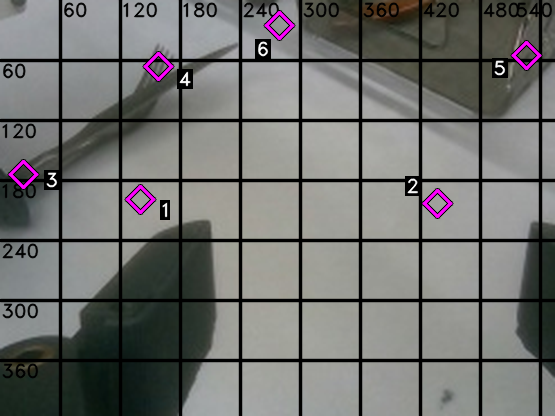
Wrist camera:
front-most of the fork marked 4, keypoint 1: Keypoint 1.
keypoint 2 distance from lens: 9 inches.
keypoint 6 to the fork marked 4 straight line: 3 inches.
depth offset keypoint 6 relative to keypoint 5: 4 inches.
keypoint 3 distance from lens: 12 inches.
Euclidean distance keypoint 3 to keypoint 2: 9 inches.
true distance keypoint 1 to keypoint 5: 8 inches.
